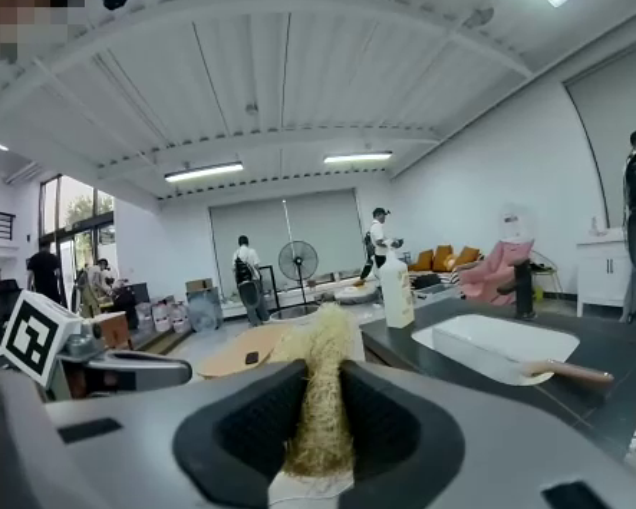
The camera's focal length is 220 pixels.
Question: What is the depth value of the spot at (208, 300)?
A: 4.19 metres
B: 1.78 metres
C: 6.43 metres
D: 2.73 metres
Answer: A

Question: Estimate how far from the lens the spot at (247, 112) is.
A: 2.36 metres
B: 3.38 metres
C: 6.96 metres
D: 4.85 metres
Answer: A

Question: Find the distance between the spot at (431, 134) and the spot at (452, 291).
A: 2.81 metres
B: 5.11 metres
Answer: A

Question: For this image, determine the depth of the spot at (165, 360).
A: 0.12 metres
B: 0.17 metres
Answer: B

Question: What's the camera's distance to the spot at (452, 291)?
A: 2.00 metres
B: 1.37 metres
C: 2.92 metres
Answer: C

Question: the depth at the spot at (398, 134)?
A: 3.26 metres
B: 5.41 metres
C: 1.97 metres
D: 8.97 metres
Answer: A

